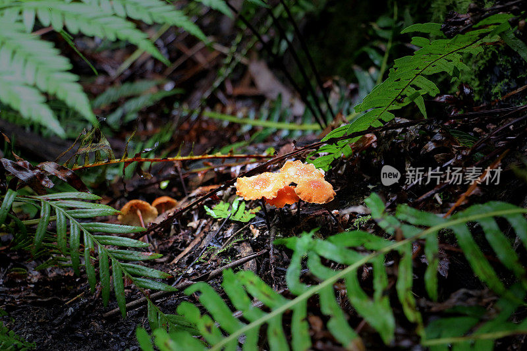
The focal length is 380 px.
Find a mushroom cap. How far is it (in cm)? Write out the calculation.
Position in the image: (260, 186)
Endpoints: (236, 189), (285, 182)
Apparent size = sqrt((285 - 236)**2 + (189 - 182)**2) = 49 px
Actual size ~ 3.1 cm
Distance from the camera = focal length * actual size / apparent size = 380 * 3.1 / 49 = 24.0 cm
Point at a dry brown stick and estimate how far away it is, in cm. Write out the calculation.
Position in the image: (271, 162)
Endpoints: (132, 236), (453, 117)
Apparent size = sqrt((453 - 132)**2 + (236 - 117)**2) = 342 px
Actual size ~ 23.7 cm
Distance from the camera = focal length * actual size / apparent size = 380 * 23.7 / 342 = 26.3 cm
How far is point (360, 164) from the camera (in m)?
0.29
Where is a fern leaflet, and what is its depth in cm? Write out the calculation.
Position in the image: (413, 79)
Endpoints: (312, 162), (506, 14)
Apparent size = sqrt((506 - 312)**2 + (162 - 14)**2) = 244 px
Actual size ~ 15.3 cm
Distance from the camera = focal length * actual size / apparent size = 380 * 15.3 / 244 = 23.8 cm
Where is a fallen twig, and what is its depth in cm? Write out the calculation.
Position in the image: (184, 284)
Endpoints: (103, 316), (266, 251)
Apparent size = sqrt((266 - 103)**2 + (316 - 251)**2) = 175 px
Actual size ~ 11.1 cm
Distance from the camera = focal length * actual size / apparent size = 380 * 11.1 / 175 = 24.1 cm
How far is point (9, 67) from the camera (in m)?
0.17
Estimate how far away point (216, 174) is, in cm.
35.3
